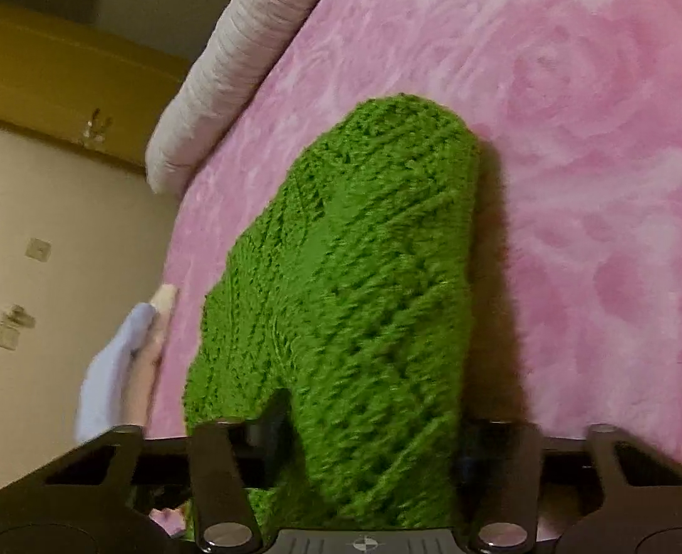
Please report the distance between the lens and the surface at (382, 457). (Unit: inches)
Approximately 3.8 inches
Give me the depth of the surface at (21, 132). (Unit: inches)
Approximately 64.5 inches
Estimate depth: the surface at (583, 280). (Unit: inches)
Approximately 5.0 inches
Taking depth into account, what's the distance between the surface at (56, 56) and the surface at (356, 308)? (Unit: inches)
Approximately 89.7 inches
